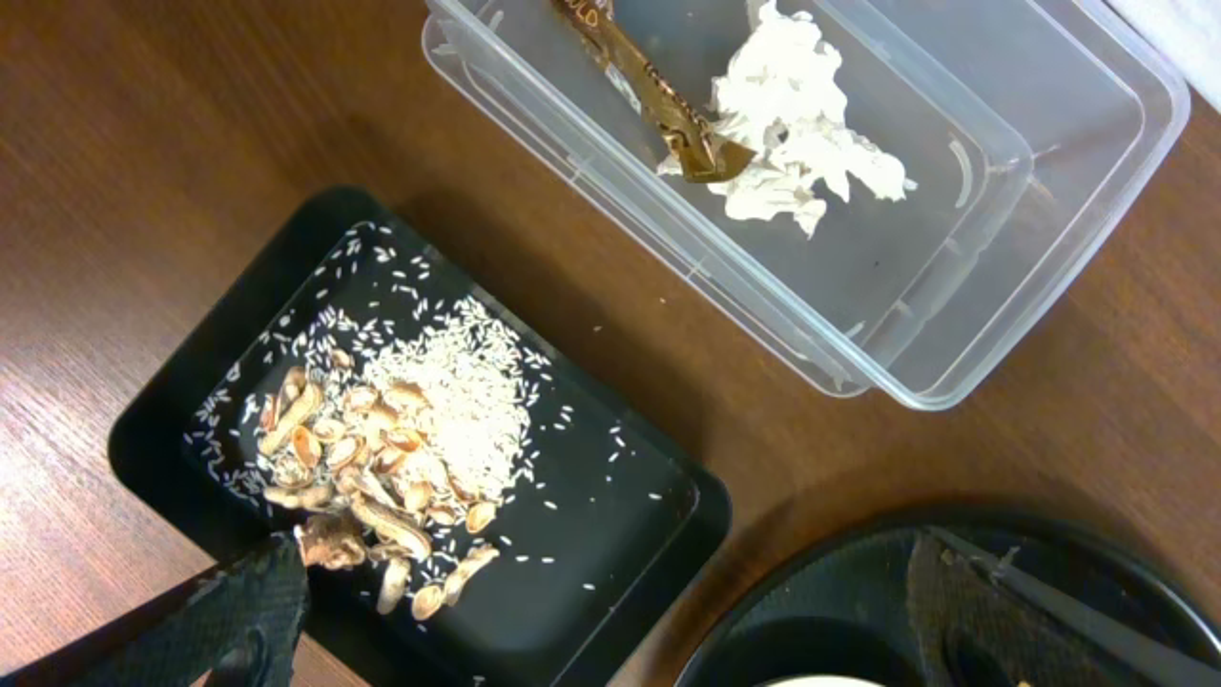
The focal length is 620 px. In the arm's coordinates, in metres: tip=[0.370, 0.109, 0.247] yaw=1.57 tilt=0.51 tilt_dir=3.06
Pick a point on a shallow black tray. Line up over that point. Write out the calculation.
Shallow black tray: at (537, 630)
Spot straight below the gripper: (589, 432)
Offset right in the picture ≈ -0.028 m
Offset up in the picture ≈ -0.111 m
Picture right, in the arm's axes = (cos(yaw), sin(yaw)) = (cos(1.57), sin(1.57)) = (0.001, 1.000)
Picture up, in the arm's axes = (-sin(yaw), cos(yaw)) = (-1.000, 0.001)
Move = offset right × picture right + offset up × picture up = -0.028 × (0.001, 1.000) + (-0.111) × (-1.000, 0.001) = (0.111, -0.028) m
Target = tip + move = (0.370, 0.109) + (0.111, -0.028) = (0.481, 0.081) m
Distance to move = √(0.111² + (-0.028)²) = 0.114 m
Lined up before moving (within 0.02 m)? 0.114 ≥ 0.02, so no
